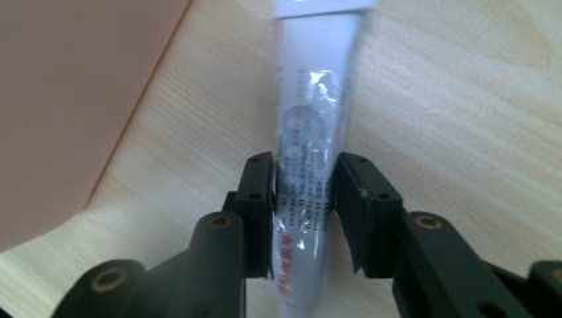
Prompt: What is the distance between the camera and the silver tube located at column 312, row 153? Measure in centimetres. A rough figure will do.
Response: 9

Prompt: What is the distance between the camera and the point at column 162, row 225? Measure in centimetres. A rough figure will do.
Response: 13

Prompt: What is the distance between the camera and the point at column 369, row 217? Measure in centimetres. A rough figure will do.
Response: 7

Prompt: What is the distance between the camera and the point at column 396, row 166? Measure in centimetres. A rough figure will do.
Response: 11

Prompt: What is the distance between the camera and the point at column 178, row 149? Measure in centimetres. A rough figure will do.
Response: 12

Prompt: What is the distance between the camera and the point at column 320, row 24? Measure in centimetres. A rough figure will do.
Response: 8

